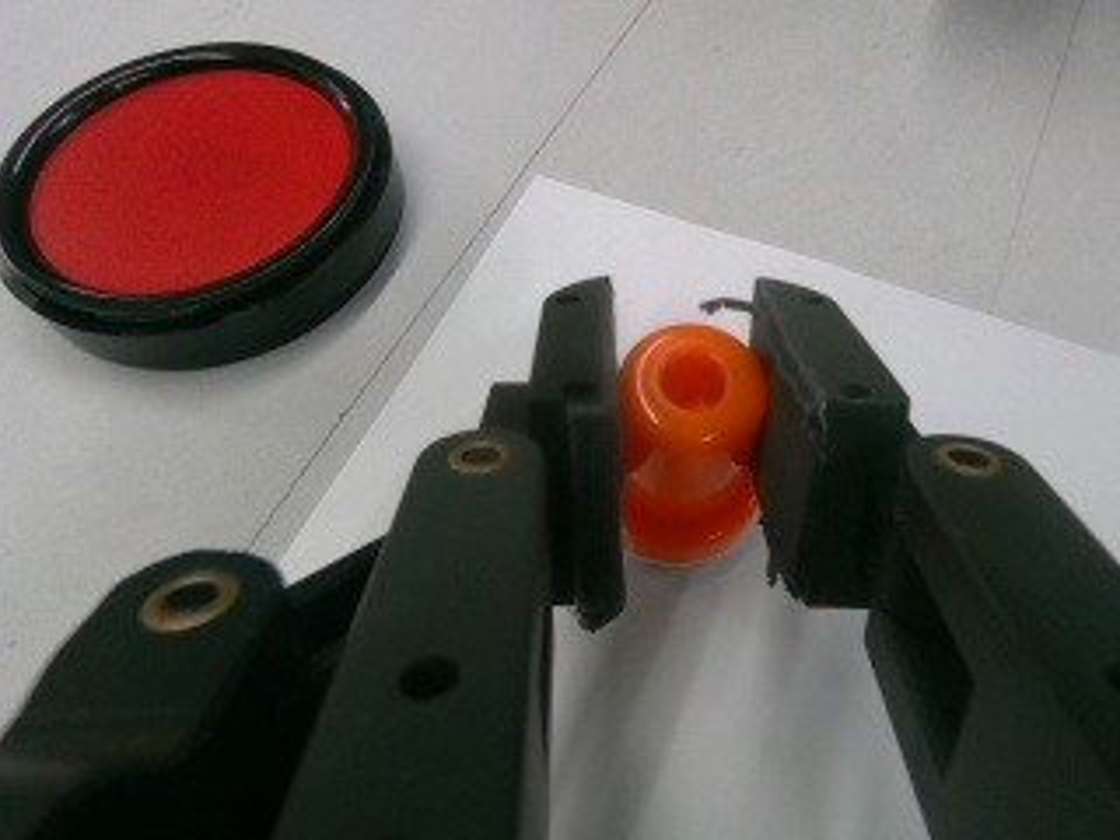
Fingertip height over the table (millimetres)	17
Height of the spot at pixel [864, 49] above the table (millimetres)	0
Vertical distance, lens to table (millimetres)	110
